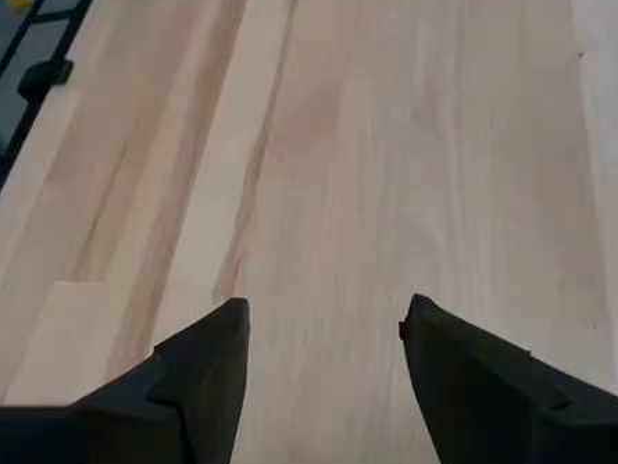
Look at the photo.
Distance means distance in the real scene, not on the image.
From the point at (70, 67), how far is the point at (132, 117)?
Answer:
11 cm
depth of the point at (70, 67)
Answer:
41 cm
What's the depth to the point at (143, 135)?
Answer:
34 cm
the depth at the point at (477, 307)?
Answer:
22 cm
